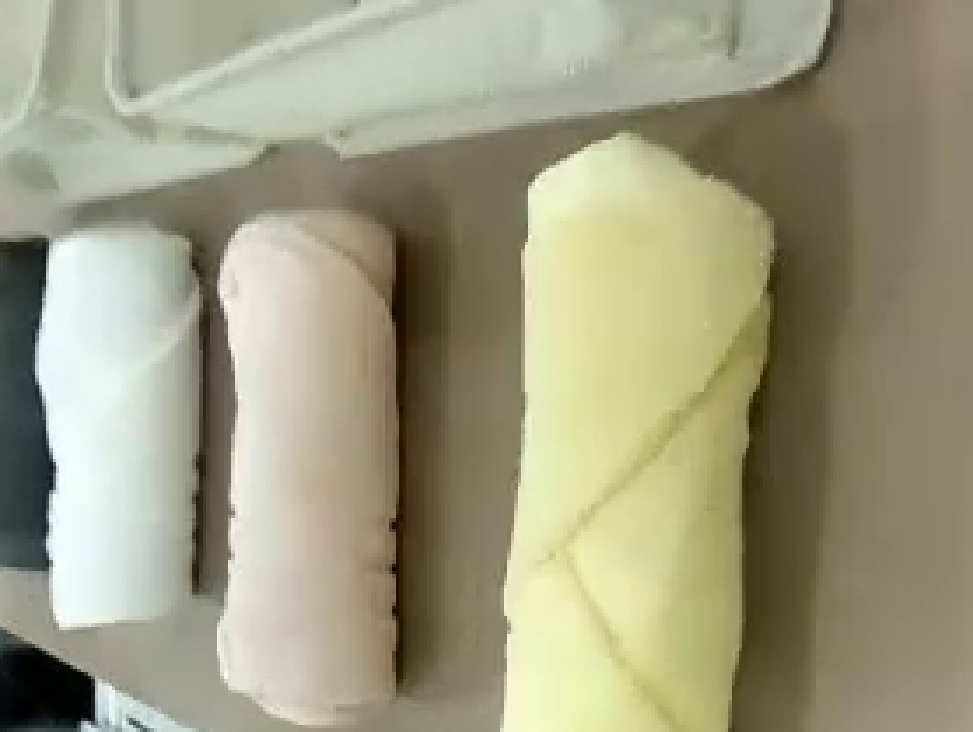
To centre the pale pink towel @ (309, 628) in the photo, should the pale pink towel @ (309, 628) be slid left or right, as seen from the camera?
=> right
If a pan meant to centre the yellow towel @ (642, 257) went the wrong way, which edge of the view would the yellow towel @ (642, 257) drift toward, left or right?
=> right
